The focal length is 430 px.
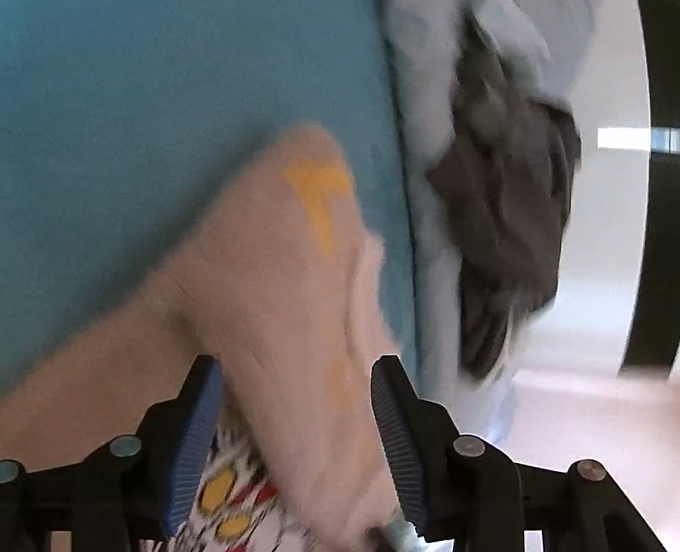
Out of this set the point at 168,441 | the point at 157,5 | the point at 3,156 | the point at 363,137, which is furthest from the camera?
the point at 363,137

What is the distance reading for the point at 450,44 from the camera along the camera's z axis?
14.92 inches

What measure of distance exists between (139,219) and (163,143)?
3.8 centimetres

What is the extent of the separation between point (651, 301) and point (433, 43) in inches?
71.98

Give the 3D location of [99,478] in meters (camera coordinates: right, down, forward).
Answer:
(-0.043, 0.038, 0.062)

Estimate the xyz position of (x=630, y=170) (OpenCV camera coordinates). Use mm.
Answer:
(1138, -380, 1319)

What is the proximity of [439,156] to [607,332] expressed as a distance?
1.80 metres

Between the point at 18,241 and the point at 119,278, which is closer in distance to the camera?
the point at 18,241

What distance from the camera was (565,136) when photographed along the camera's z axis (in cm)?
50.0

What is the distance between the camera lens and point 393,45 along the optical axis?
359mm

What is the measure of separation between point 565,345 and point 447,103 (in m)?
1.84

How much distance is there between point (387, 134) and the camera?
38.8cm

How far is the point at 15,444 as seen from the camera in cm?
11.3

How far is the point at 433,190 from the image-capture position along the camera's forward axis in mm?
428

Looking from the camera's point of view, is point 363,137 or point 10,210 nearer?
point 10,210

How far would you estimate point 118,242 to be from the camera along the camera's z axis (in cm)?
16.2

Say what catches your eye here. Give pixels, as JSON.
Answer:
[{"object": "sleeve", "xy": [281, 265]}]

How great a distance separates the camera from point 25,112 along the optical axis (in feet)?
0.38
